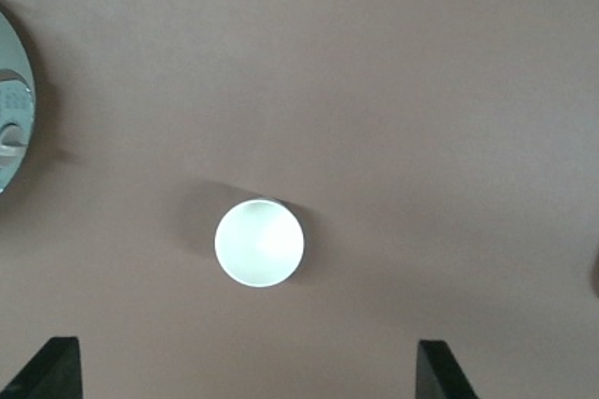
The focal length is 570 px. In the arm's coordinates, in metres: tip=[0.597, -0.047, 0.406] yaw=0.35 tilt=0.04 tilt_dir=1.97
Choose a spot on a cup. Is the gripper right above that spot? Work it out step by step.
Cup: at (258, 237)
Going straight down, the gripper lands at: (274, 208)
Offset right in the picture ~ -0.013 m
Offset up in the picture ~ -0.025 m
Picture right, in the arm's axes = (cos(yaw), sin(yaw)) = (cos(0.35), sin(0.35)) = (0.939, 0.343)
Picture up, in the arm's axes = (-sin(yaw), cos(yaw)) = (-0.343, 0.939)
Move = offset right * picture right + offset up * picture up = -0.013 * (0.939, 0.343) + (-0.025) * (-0.343, 0.939) = (-0.004, -0.028) m
Target = tip + move = (0.597, -0.047) + (-0.004, -0.028) = (0.593, -0.075) m
Length of the move = sqrt((-0.004)**2 + (-0.028)**2) = 0.028 m
Lined up (within 0.02 m)? 0.028 >= 0.02, so no
